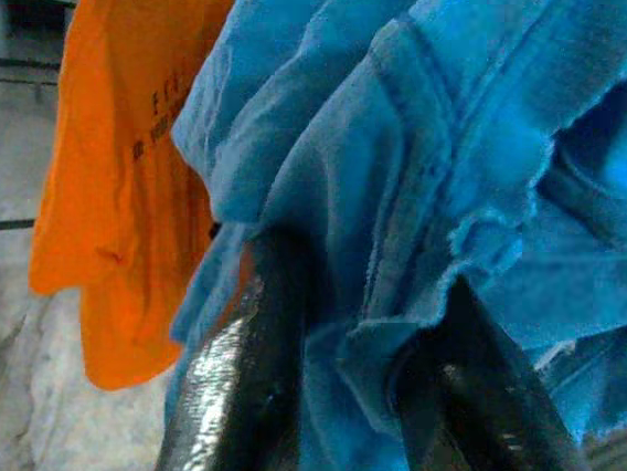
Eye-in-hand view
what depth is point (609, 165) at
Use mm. 78 millimeters.
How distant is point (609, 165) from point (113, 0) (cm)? 39.9 centimeters.
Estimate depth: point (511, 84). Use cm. 6.5 centimeters.
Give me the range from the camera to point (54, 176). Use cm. 39.5 centimeters.
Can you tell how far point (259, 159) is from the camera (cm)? 9.9 centimeters.
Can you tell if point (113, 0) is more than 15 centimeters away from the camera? Yes.
